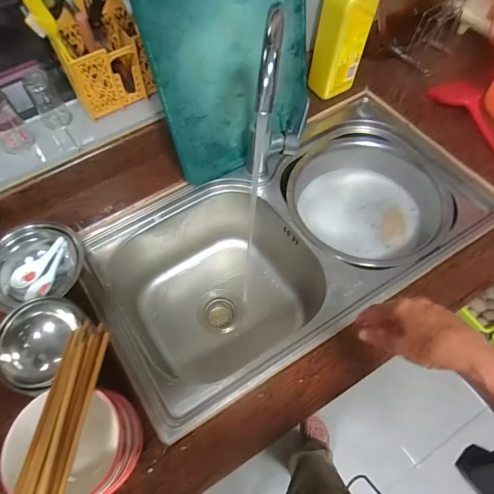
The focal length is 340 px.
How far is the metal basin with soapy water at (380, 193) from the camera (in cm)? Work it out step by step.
Edge pixels: (287, 201), (453, 201)
Physical span ≈ 35.7 cm
Span in pixels = 453 - 287 = 166 px
Depth = focal length · physical span / span in pixels = 340 · 35.7 / 166 = 73.1 cm
